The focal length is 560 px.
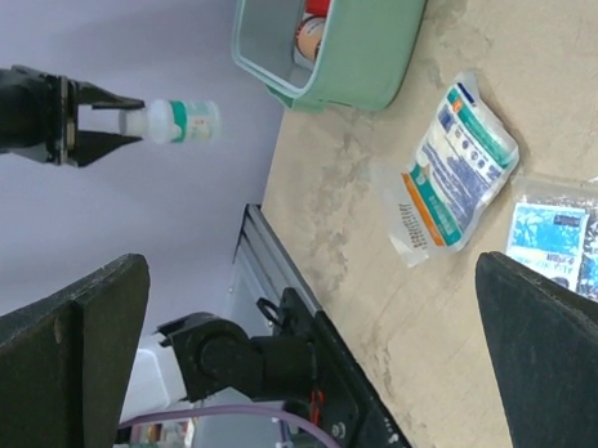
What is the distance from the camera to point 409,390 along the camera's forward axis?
17.18 inches

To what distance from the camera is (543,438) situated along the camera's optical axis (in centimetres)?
10.6

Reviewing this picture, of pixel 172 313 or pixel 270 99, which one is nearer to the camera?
pixel 270 99

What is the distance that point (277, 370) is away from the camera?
53.1 cm

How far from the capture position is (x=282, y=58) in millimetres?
658

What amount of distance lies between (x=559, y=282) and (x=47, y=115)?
0.416 metres

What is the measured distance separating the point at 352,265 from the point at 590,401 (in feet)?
1.449

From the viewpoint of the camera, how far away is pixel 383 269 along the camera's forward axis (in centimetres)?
48.0

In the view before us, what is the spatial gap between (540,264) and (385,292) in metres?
0.182

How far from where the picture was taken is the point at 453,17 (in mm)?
410

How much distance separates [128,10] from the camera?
0.638 meters

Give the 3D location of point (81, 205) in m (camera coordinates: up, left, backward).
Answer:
(0.024, 0.278, -0.725)

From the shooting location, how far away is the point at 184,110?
566 mm

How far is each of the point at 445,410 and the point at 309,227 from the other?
0.274 meters

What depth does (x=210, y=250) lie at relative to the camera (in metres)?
0.818

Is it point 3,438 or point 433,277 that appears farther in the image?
point 433,277

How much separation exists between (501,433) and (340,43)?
29.6cm

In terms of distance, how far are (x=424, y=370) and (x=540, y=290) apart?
12.89 inches

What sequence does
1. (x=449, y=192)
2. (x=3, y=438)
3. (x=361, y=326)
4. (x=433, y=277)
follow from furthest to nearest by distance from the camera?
1. (x=361, y=326)
2. (x=433, y=277)
3. (x=449, y=192)
4. (x=3, y=438)

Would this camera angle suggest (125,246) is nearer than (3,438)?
No

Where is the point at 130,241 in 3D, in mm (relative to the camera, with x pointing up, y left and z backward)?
(-23, 229, -771)

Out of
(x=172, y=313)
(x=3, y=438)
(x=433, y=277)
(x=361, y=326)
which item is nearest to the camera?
(x=3, y=438)

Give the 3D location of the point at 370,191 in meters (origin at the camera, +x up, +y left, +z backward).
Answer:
(0.030, -0.065, -0.506)
